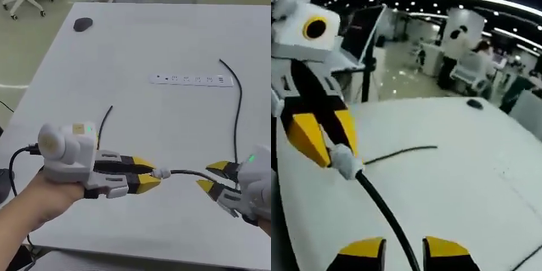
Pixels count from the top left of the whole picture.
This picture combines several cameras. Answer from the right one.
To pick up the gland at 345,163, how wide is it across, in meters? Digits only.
0.019
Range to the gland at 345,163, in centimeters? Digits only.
13.9
